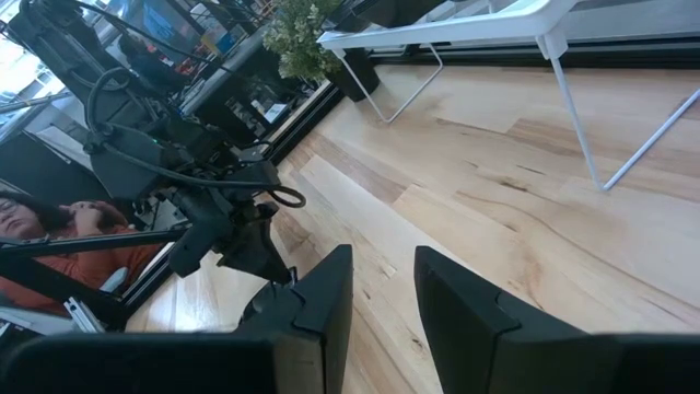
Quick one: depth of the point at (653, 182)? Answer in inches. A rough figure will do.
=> 9
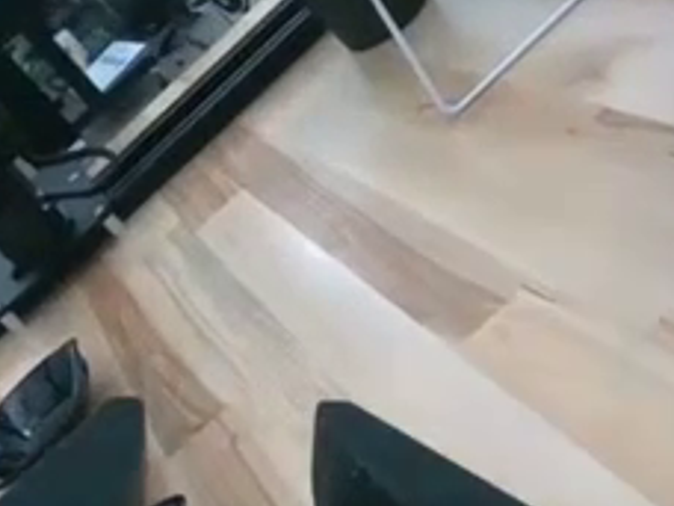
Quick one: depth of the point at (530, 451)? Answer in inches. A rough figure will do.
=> 14
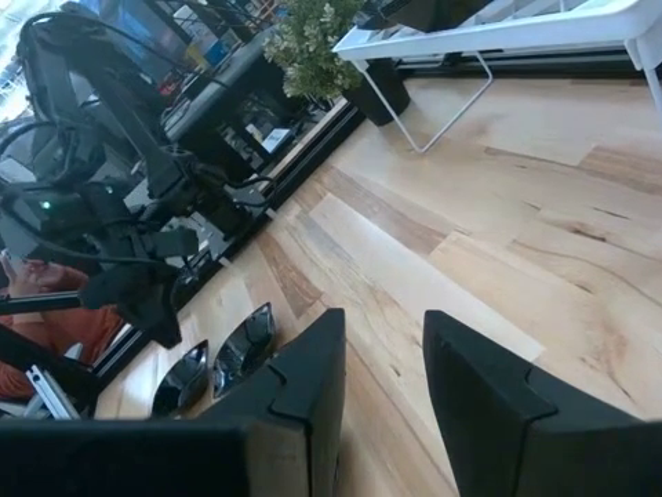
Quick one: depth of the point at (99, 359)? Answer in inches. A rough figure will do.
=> 30
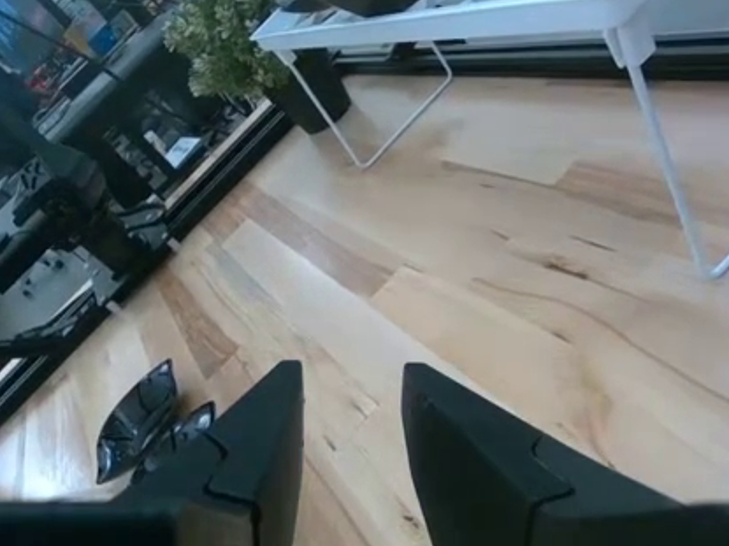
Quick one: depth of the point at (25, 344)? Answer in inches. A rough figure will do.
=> 26
